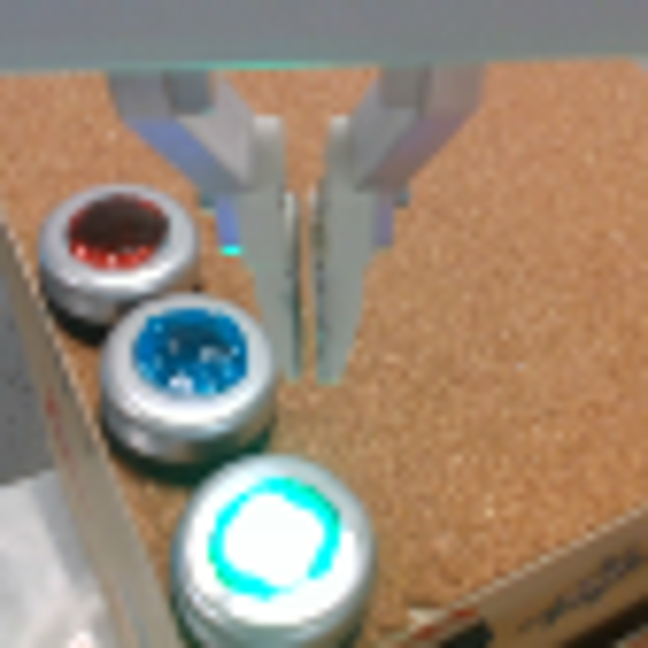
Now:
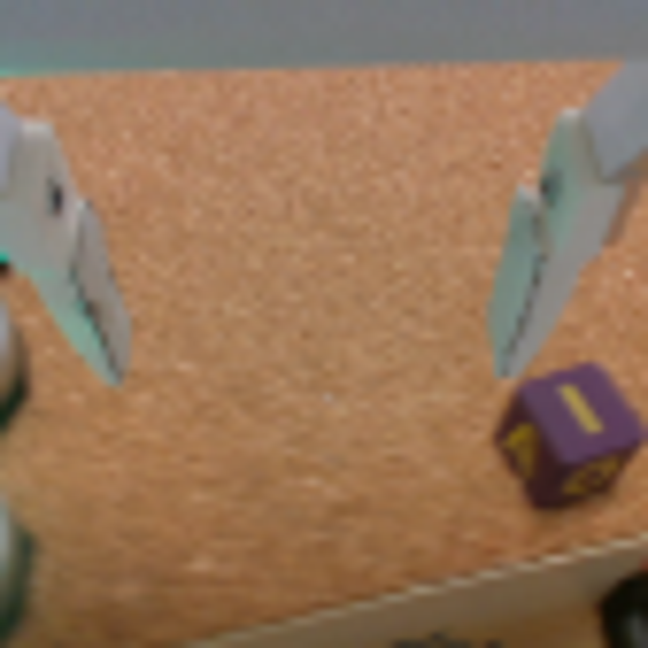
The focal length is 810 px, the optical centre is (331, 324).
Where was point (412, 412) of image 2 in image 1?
[585, 363]
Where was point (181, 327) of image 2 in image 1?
[369, 324]
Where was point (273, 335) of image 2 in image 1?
[447, 318]
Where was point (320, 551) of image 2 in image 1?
[565, 484]
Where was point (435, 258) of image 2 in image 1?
[547, 236]
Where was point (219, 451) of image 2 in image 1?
[449, 419]
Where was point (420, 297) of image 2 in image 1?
[549, 269]
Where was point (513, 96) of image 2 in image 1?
[547, 93]
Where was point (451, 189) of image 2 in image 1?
[533, 177]
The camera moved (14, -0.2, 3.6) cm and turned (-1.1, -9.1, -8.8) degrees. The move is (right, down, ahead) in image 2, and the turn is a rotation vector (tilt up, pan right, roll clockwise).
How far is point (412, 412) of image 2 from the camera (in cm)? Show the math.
Match in image 1: (585, 363)
Lens distortion: small
With the camera's turn undone = (585, 363) rotated by (1.1, 9.1, 8.8) degrees = (725, 401)
Shift in x = 725 - 412 = 313 px
Pixels from centre = 725 - 331 = 394 px
Depth = (focal length * move right - pixels from centre * move ahead) / shift = (810 * 14 - 394 * 3.6) / 313 = (11340 - 1418.4) / 313 = 9921.6 / 313 = 31.7 cm
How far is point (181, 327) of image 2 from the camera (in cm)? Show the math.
Match in image 1: (369, 324)
Lens distortion: small
With the camera's turn undone = (369, 324) rotated by (1.1, 9.1, 8.8) degrees = (500, 324)
Shift in x = 500 - 181 = 319 px
Pixels from centre = 500 - 331 = 169 px
Depth = (focal length * move right - pixels from centre * move ahead) / shift = (810 * 14 - 169 * 3.6) / 319 = (11340 - 608.4) / 319 = 10731.6 / 319 = 33.6 cm
